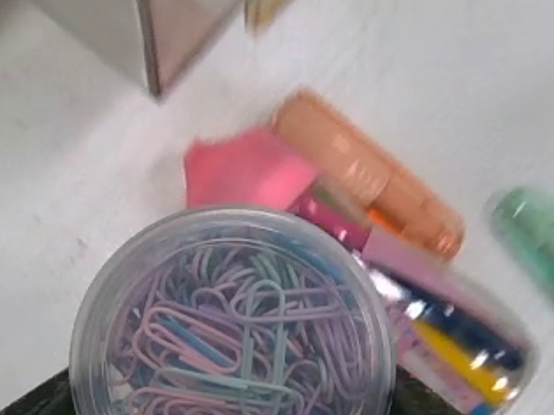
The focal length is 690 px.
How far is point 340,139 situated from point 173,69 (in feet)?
0.333

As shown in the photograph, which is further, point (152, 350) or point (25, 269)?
point (25, 269)

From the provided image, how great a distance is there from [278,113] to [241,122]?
0.018 metres

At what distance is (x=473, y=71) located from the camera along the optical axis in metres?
0.288

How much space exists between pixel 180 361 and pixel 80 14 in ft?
0.291

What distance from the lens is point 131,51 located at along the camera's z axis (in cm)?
16.1

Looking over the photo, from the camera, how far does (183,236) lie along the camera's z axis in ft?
0.423

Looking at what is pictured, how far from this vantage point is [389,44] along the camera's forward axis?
287 mm

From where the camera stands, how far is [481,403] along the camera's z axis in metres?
0.212

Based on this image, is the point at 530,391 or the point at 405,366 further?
the point at 530,391

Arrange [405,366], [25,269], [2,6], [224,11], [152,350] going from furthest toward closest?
1. [2,6]
2. [25,269]
3. [405,366]
4. [224,11]
5. [152,350]

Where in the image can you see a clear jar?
(231,363)

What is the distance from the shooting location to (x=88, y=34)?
171 mm

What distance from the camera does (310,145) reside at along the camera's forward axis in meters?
0.258

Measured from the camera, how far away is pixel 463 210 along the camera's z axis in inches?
10.72

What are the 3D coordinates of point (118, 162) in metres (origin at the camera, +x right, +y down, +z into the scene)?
(-0.060, -0.016, 0.262)

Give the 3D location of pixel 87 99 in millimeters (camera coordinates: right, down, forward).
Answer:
(-72, -40, 267)

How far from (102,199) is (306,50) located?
99 millimetres
